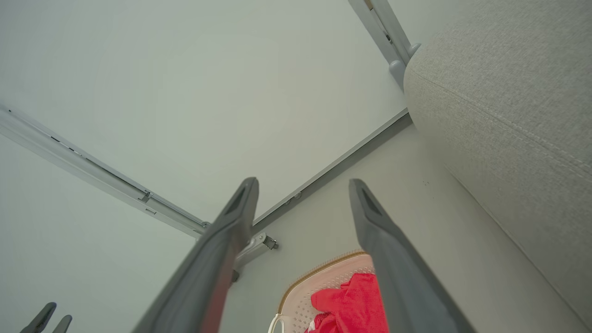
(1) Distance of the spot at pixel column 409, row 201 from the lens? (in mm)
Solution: 619mm
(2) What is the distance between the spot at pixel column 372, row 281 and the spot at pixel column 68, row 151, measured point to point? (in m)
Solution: 1.02m
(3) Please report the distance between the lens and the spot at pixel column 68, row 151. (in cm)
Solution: 74cm
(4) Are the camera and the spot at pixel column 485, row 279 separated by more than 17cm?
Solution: yes
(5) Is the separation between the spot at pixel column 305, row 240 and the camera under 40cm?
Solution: no
